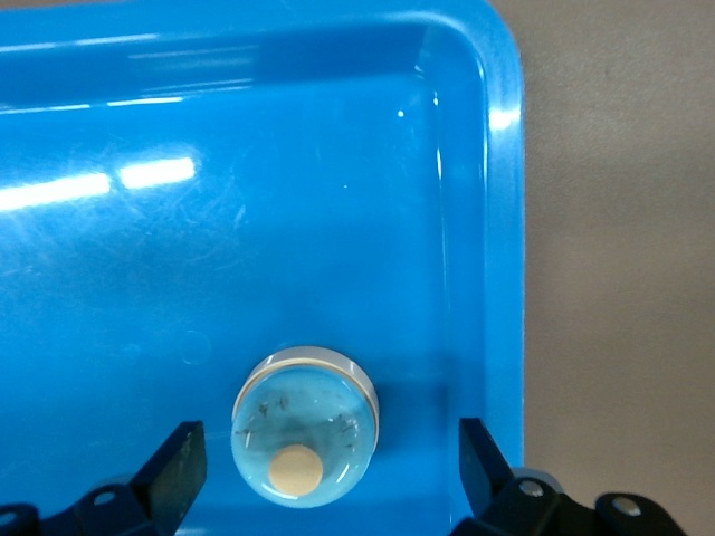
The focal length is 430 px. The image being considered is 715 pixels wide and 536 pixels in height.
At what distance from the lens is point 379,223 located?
0.18m

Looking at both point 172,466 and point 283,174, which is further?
point 283,174

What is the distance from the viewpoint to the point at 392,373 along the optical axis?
19.4 centimetres

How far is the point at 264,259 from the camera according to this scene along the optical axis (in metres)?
0.18

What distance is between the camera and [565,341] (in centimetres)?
19.2

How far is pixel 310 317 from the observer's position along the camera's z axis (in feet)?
0.62

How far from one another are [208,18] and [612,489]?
262 mm

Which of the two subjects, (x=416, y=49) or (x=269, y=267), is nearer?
(x=416, y=49)

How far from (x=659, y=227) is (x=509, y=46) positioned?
0.340ft

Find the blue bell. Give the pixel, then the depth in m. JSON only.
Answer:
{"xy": [305, 423], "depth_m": 0.162}

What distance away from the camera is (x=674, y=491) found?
0.20 metres

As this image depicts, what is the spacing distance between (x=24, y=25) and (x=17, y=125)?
53 mm

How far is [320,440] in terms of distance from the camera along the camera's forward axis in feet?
0.53

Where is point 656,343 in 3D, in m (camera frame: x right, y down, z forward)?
(0.132, 0.033, 0.191)

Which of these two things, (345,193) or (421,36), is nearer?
(421,36)

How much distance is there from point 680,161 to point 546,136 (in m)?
0.06

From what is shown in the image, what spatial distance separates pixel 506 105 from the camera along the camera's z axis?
0.14 meters

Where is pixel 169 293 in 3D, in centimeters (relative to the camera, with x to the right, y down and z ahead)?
(-8.4, 1.0, 19.0)
